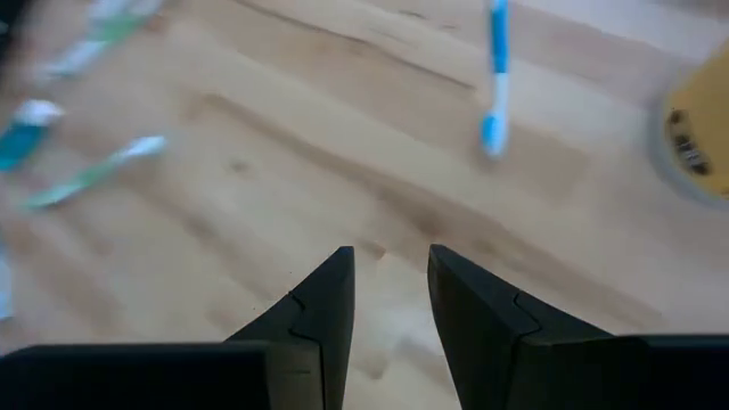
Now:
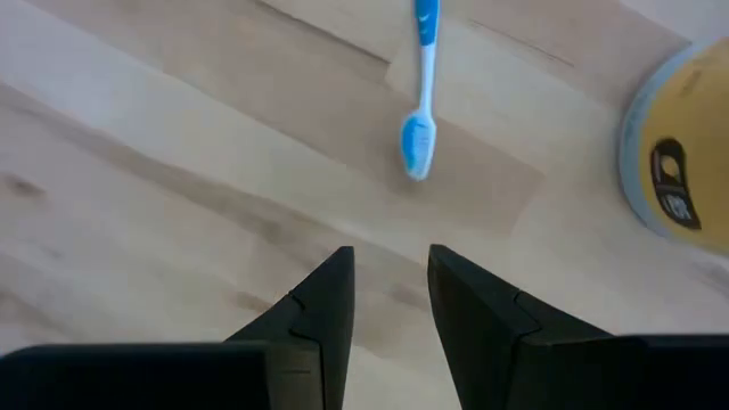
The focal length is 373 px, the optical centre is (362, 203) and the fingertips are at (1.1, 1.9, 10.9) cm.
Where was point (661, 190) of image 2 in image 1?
[678, 150]
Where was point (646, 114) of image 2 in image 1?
[665, 104]
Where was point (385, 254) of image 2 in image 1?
[472, 215]
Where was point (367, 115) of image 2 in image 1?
[459, 120]
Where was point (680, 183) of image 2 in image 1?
[688, 139]
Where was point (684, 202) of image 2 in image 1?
[693, 153]
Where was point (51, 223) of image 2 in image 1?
[251, 191]
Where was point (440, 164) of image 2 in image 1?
[512, 148]
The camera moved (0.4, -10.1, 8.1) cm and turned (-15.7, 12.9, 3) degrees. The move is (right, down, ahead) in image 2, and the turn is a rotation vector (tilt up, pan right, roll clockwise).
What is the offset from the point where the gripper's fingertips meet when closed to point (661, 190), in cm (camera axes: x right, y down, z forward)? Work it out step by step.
In image 1: (678, 150)
Lens distortion: small
Without the rotation = (678, 150) rotated by (15.7, -12.9, -3) degrees = (567, 41)
Disparity in y = 41 - 190 = -149 px
Pixels from centre = 41 - 203 = -162 px
Depth = (focal length * move down - pixels from centre * move ahead) / disparity = (373 * (-10.1) - (-162) * 8.1) / (-149) = (-3767.3 - (-1312.2)) / (-149) = -2455.1 / (-149) = 16.5 cm
Right of the camera ~ 13.4 cm
Down from the camera ~ -0.6 cm
From the fingertips = (right, down, depth) - fingertips = (13.4, -0.6, 16.5) - (1.1, 1.9, 10.9) = (12.3, -2.5, 5.6) cm
Between the fingers? no
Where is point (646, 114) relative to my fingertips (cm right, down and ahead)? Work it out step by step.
In image 1: (665, 104)
Lens distortion: small
Without the rotation = (665, 104) rotated by (15.7, -12.9, -3) degrees = (562, -7)
Disparity in y = -7 - 114 = -121 px
Pixels from centre = -7 - 203 = -210 px
Depth = (focal length * move down - pixels from centre * move ahead) / disparity = (373 * (-10.1) - (-210) * 8.1) / (-121) = (-3767.3 - (-1701)) / (-121) = -2066.3 / (-121) = 17.1 cm
Right of the camera ~ 13.2 cm
Down from the camera ~ -4.2 cm
From the fingertips = (right, down, depth) - fingertips = (13.2, -4.2, 17.1) - (1.1, 1.9, 10.9) = (12.1, -6.1, 6.2) cm
Between the fingers? no
